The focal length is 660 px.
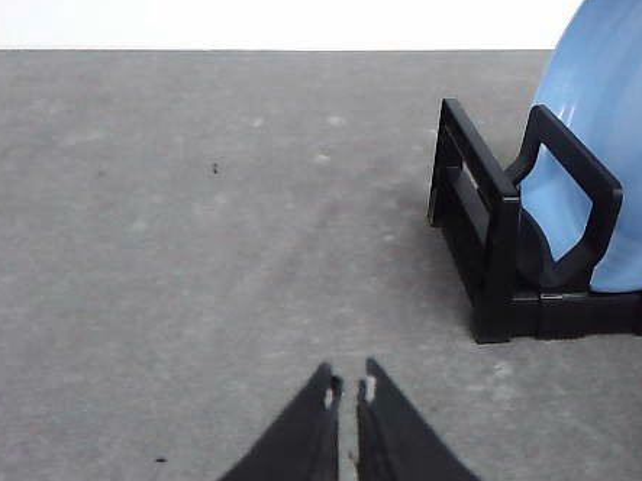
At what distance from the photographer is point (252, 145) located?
0.501m

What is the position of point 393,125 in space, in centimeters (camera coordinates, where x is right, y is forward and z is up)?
(6.0, 53.8, 9.5)

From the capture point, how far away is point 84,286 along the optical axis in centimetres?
34.9

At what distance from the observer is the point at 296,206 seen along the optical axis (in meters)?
0.422

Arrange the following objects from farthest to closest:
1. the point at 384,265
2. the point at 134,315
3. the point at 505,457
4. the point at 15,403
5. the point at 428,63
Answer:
the point at 428,63
the point at 384,265
the point at 134,315
the point at 15,403
the point at 505,457

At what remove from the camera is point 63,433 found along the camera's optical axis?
267 millimetres

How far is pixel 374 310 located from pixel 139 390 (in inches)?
4.62

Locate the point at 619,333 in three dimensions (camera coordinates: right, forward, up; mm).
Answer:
(147, 320, -46)

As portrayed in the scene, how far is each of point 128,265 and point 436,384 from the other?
0.180 metres

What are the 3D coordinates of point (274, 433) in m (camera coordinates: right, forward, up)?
(-0.007, 0.096, -0.028)

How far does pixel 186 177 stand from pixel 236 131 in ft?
0.278

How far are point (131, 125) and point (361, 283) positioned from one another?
0.273 m

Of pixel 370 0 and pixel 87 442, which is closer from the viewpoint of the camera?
pixel 87 442

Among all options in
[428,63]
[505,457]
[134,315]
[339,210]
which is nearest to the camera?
[505,457]

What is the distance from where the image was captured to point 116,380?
0.292 meters

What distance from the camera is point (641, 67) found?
1.161ft

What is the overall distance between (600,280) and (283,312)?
15.4cm

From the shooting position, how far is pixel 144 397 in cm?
28.3

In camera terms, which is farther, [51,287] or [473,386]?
[51,287]

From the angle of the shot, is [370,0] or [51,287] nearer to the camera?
[51,287]

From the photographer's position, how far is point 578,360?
30.4cm

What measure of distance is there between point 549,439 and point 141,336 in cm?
18.7

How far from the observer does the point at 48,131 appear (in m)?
0.518
